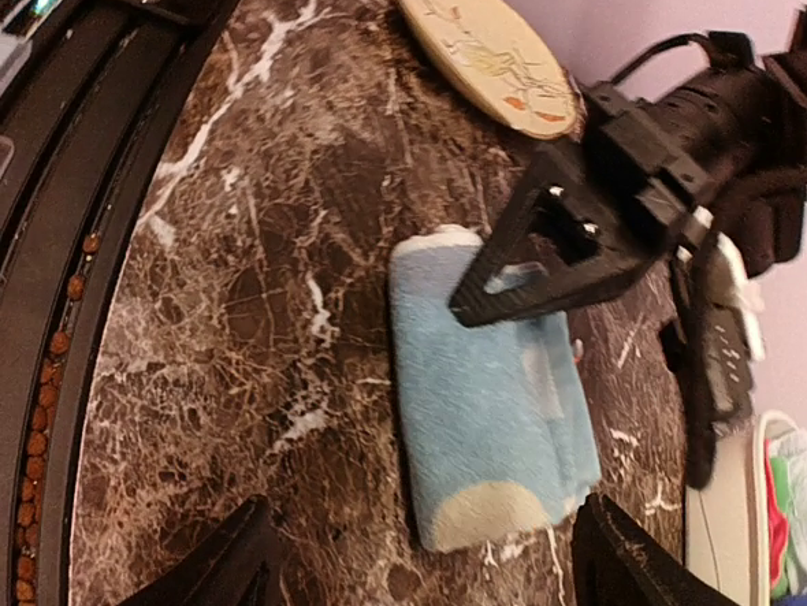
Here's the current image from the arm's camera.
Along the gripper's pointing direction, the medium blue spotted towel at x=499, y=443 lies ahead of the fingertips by 6.4 centimeters.
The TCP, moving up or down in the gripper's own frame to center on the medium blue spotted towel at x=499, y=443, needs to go 3.9 centimeters down.
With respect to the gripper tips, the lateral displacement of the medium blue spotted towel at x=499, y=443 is 2.8 centimeters to the right.
